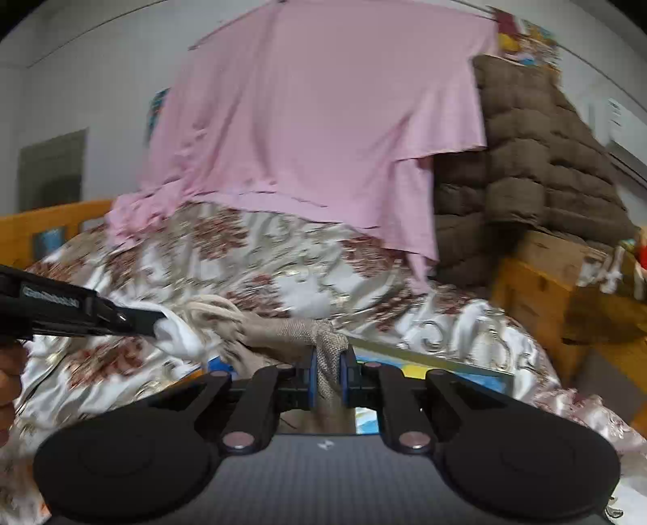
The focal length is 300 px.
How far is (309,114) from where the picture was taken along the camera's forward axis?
0.915m

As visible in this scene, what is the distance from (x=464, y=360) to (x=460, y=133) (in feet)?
1.733

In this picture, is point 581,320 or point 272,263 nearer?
point 581,320

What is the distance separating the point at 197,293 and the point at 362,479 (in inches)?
21.93

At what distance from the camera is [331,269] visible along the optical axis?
0.610 metres

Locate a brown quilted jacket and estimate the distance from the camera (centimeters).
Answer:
[526, 181], 45.2 centimeters

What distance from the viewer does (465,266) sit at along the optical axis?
2.067 feet

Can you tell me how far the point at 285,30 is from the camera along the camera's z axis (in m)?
0.848

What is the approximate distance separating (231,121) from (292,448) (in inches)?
44.51

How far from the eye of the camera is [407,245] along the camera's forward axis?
67.6cm

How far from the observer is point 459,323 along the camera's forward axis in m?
0.474

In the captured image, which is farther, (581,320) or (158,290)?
(158,290)

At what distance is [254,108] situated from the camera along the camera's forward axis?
92.9cm

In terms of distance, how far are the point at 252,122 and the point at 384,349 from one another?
0.921 meters

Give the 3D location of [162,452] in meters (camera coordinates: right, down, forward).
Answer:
(-0.032, 0.034, 0.045)

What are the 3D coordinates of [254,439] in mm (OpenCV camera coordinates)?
(-15, 34, 56)

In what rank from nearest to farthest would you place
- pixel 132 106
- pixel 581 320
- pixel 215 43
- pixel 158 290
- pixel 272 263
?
1. pixel 581 320
2. pixel 158 290
3. pixel 272 263
4. pixel 215 43
5. pixel 132 106

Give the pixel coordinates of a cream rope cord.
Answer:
[283,331]

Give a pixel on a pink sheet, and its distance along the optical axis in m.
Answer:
(324,121), 0.919 m

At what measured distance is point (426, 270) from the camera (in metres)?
0.668
